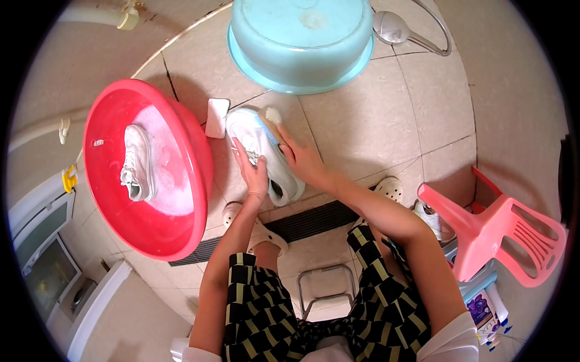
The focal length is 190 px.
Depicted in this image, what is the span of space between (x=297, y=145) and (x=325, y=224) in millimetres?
300

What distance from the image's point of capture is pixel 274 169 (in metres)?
0.425

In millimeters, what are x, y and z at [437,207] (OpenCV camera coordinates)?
(463, 80, 451)

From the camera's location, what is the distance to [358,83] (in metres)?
0.419

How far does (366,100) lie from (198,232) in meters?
0.529

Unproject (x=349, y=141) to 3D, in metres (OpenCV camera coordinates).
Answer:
(0.157, -0.109, 0.477)

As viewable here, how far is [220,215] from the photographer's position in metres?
0.588

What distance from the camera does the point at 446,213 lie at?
0.407 m

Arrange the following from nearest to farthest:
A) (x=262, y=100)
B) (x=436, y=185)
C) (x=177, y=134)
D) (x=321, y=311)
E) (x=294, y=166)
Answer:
1. (x=177, y=134)
2. (x=294, y=166)
3. (x=262, y=100)
4. (x=436, y=185)
5. (x=321, y=311)

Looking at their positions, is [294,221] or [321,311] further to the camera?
[321,311]

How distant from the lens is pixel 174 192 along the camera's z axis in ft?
1.750

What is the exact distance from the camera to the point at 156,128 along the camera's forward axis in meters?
0.452

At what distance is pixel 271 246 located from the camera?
0.539 meters

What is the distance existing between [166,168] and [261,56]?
1.466 feet

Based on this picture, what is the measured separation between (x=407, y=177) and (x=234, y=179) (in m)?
0.540

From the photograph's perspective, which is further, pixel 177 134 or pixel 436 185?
pixel 436 185

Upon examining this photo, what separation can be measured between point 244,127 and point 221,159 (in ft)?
0.487

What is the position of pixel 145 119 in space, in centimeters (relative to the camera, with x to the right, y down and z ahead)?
(-47.0, -20.1, 44.0)

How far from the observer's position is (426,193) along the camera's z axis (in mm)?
496

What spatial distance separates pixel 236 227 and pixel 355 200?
0.813ft

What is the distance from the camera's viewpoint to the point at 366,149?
480mm

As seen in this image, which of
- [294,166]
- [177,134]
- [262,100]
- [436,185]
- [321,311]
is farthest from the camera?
[321,311]
